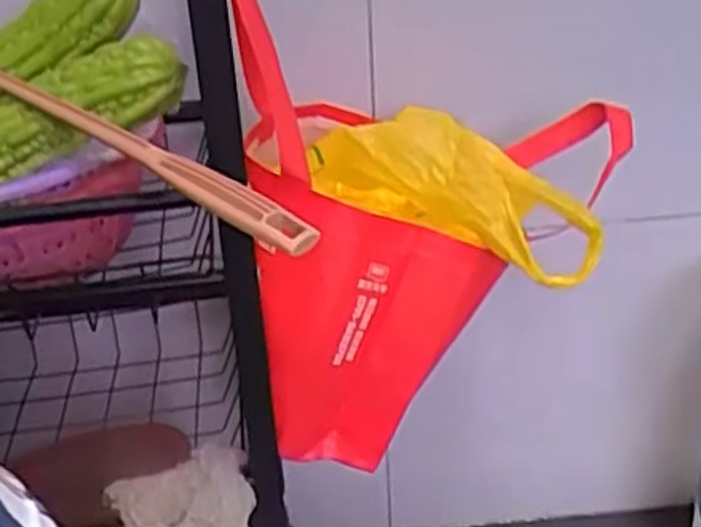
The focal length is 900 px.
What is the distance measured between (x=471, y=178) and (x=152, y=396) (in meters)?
0.381

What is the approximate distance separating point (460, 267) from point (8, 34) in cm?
34.8

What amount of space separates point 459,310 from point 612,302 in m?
0.443

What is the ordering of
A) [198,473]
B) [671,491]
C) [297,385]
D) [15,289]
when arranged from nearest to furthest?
[15,289], [198,473], [297,385], [671,491]

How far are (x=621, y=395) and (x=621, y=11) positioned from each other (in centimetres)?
62.6

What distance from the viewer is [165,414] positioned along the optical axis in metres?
0.822

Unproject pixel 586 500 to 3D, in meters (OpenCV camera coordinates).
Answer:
(0.298, 0.300, 1.156)

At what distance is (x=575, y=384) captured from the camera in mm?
1134

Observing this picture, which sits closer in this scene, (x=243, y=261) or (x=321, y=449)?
(x=243, y=261)

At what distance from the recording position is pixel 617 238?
0.953 meters

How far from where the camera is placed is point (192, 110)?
751 millimetres

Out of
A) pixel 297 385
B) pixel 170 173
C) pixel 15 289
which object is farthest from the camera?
pixel 297 385

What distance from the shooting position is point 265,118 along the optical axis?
702 mm

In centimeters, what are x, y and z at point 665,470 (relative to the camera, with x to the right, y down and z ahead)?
(36.4, 24.0, 106.6)

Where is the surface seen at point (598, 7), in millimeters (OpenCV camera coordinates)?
(154, -160, 579)

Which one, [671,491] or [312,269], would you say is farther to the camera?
[671,491]

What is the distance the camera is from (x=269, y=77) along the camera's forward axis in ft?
2.060

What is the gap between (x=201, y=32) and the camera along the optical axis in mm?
480

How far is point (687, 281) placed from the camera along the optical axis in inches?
37.80

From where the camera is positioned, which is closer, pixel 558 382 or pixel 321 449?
pixel 321 449

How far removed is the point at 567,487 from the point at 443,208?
0.645 m

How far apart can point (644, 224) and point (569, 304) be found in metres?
0.175

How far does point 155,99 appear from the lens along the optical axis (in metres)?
0.533
